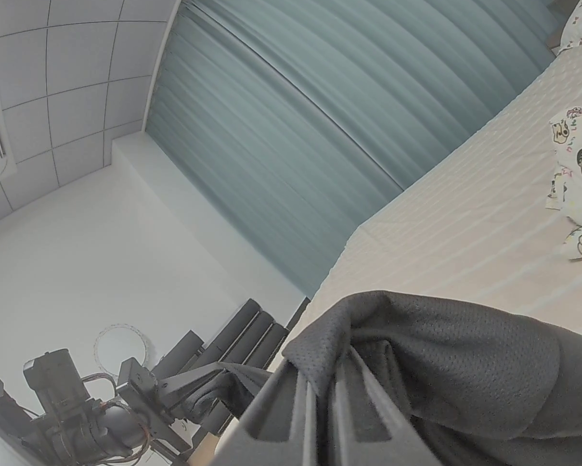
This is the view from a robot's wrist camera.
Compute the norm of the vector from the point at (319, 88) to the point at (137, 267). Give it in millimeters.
2358 mm

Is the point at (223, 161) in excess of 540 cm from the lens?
No

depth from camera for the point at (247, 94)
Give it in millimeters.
1873 mm

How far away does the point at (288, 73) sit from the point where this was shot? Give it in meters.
1.618 m

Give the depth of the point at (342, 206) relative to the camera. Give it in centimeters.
200.0 cm

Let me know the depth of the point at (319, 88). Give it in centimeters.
157.7 cm

